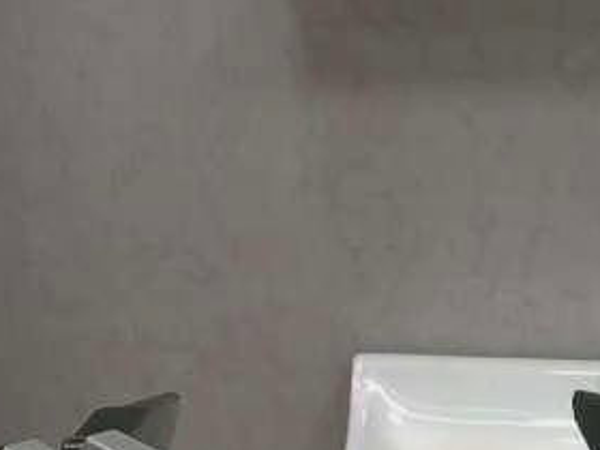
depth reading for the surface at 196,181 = 76 centimeters
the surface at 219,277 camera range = 78 centimeters
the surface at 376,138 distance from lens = 74 centimeters
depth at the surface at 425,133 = 73 centimeters
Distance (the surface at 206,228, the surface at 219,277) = 5 centimeters
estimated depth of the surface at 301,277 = 77 centimeters
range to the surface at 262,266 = 77 centimeters
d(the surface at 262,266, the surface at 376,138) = 16 centimeters
